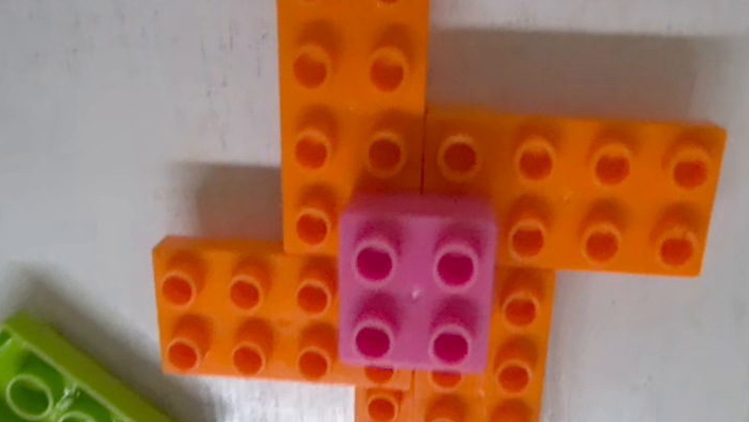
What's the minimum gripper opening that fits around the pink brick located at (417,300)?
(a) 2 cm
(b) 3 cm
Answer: (b)
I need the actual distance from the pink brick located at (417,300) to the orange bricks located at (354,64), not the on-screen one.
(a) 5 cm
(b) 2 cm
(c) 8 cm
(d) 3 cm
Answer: (a)
